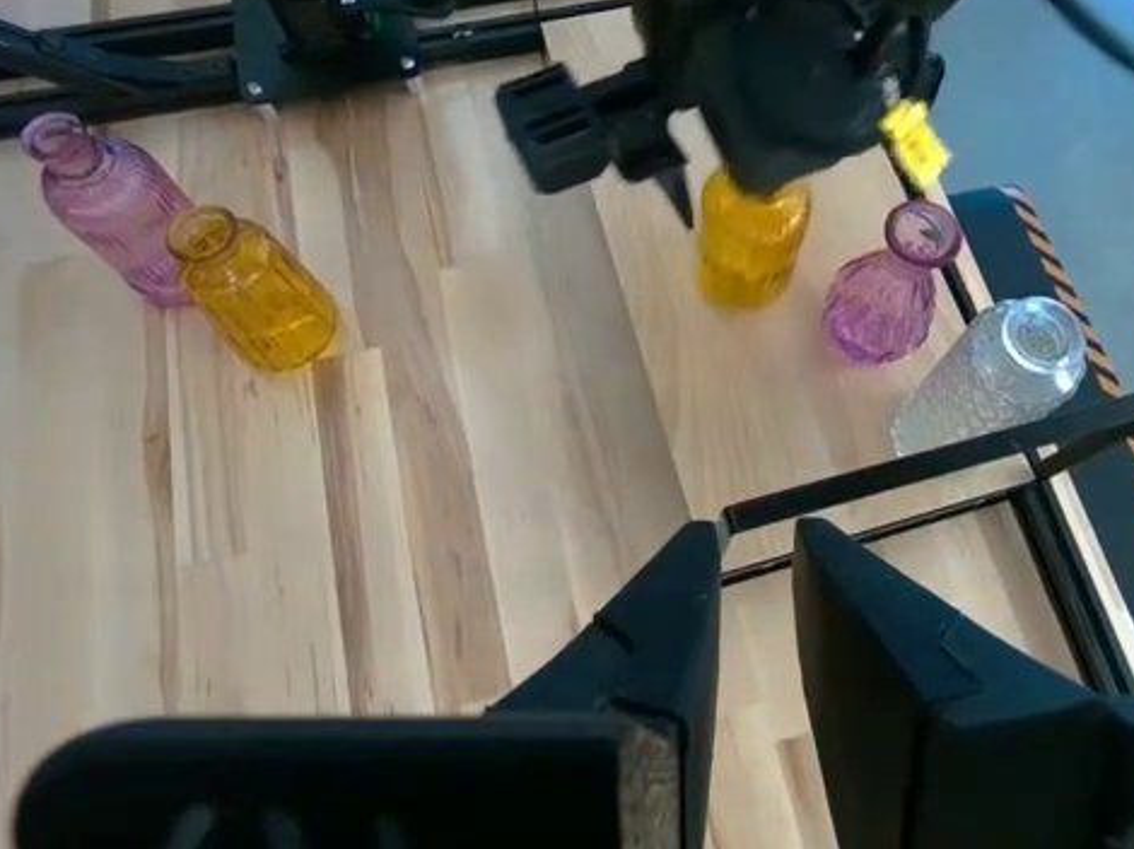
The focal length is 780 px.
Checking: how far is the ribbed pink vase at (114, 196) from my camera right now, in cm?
42.6

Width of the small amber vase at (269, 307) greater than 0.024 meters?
Yes.

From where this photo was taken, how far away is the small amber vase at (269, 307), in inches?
17.5

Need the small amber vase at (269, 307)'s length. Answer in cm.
11.1

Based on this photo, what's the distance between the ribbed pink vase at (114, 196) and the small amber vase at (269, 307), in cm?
9.8

